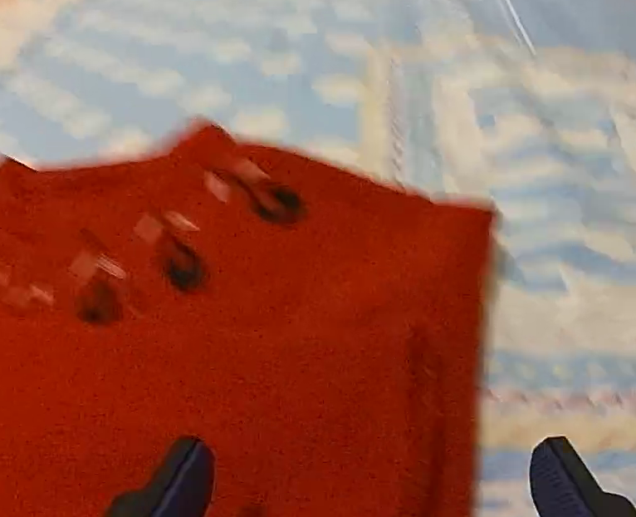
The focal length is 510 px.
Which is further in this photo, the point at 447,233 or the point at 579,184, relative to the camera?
the point at 579,184

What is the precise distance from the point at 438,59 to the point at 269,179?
177 mm

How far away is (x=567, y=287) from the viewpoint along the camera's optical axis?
0.199 meters

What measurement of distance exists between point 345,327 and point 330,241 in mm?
48

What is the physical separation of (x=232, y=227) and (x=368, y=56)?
0.188 metres

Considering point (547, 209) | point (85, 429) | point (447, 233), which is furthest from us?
point (547, 209)

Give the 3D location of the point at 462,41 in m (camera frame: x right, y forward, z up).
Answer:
(0.105, 0.353, 0.166)

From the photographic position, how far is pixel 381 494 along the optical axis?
127mm

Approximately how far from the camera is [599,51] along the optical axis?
354mm

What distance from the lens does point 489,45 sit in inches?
13.81

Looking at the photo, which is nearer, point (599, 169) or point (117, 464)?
point (117, 464)

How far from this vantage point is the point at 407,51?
0.344m

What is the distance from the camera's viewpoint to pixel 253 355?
0.172 metres

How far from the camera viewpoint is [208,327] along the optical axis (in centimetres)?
18.8

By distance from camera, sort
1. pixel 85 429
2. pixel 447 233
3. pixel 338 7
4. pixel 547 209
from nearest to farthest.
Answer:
1. pixel 85 429
2. pixel 447 233
3. pixel 547 209
4. pixel 338 7

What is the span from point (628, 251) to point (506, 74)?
6.52 inches

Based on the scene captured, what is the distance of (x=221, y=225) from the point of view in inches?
8.84

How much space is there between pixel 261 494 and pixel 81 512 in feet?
0.201

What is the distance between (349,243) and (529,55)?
24.4 centimetres

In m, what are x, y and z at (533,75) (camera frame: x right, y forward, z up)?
(0.146, 0.319, 0.131)

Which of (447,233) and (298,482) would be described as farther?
(447,233)

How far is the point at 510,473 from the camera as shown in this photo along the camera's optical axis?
150 mm

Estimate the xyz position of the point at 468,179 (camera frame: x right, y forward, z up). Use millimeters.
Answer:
(75, 247, 41)
